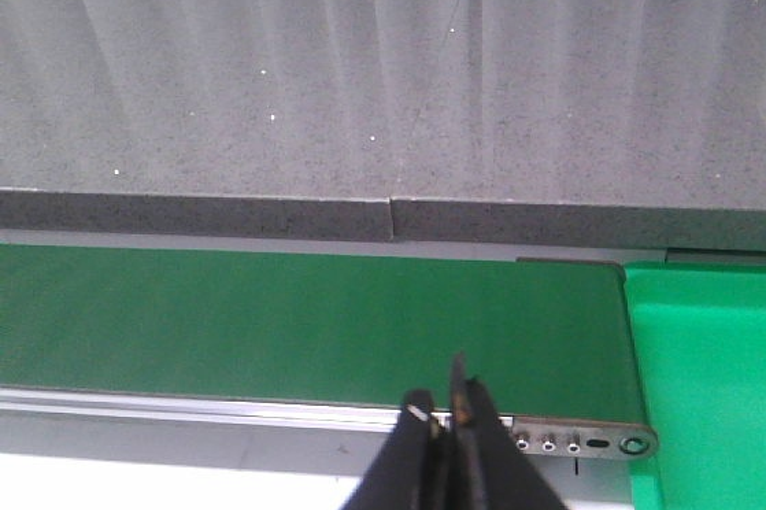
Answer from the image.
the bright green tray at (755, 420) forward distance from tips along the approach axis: 30cm.
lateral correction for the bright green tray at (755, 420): Right.
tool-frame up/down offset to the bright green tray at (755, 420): Down: 20cm.
